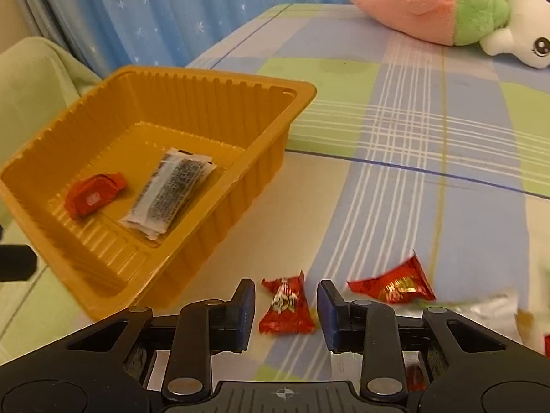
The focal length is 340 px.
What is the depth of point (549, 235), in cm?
19.3
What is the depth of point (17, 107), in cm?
80.4
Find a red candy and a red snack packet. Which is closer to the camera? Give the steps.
Red candy: pixel (91, 194), depth ≈ 27.8 cm
Red snack packet: pixel (289, 316), depth ≈ 18.6 cm
Comparison: 18.6 < 27.8
Closer to the camera: red snack packet
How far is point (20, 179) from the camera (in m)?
0.279
